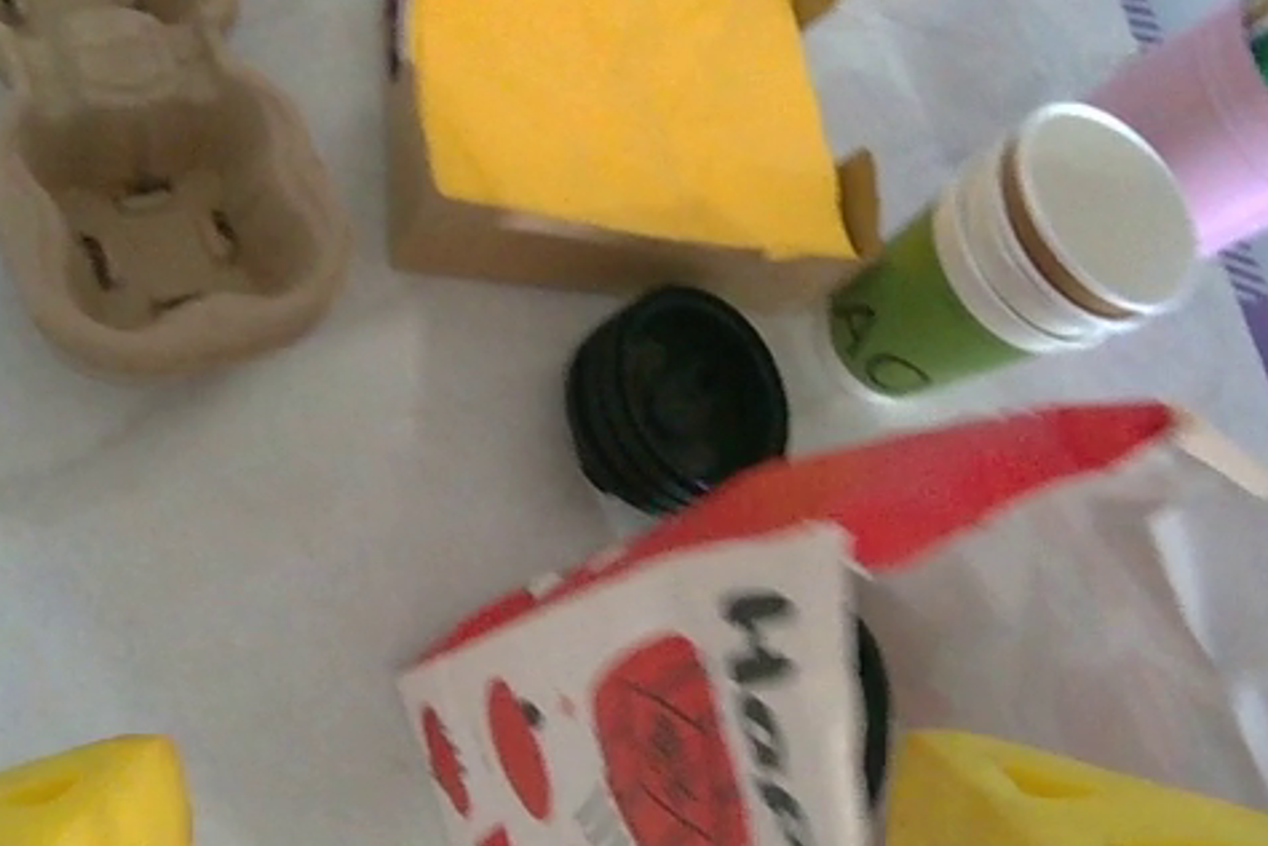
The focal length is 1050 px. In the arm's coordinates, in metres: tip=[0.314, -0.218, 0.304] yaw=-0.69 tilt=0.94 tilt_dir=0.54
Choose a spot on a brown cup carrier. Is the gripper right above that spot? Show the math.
Brown cup carrier: pixel (164, 210)
Going straight down, the gripper lands at: (168, 838)
Gap right in the image ≈ -0.030 m
Gap up in the image ≈ 0.209 m
Image right, in the arm's axes = (cos(yaw), sin(yaw)) = (cos(-0.69), sin(-0.69)) = (0.771, -0.637)
Image up, in the arm's axes = (-sin(yaw), cos(yaw)) = (0.637, 0.771)
Move = gap right · image right + gap up · image up = -0.030 · (0.771, -0.637) + 0.209 · (0.637, 0.771) = (0.110, 0.180) m
Target = tip + move = (0.314, -0.218) + (0.110, 0.180) = (0.424, -0.038) m
Distance to move = √(0.110² + 0.180²) = 0.211 m
Lined up (within 0.02 m)? 0.211 ≥ 0.02, so no
